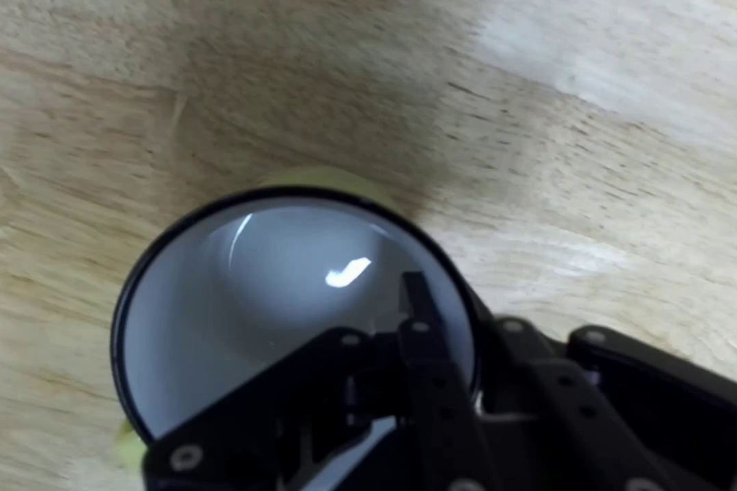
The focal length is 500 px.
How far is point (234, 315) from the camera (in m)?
0.199
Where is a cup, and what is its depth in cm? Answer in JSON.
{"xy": [279, 264], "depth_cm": 20.6}
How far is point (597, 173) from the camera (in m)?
0.210
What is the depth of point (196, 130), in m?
0.202
